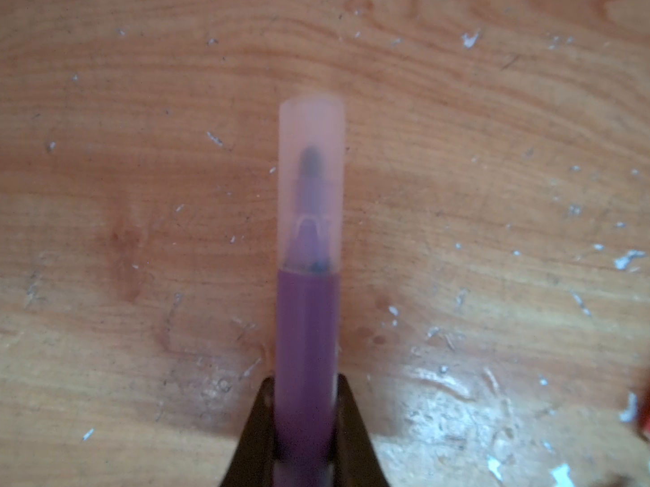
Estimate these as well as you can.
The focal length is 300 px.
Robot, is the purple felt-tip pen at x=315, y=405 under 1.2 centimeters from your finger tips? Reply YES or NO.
NO.
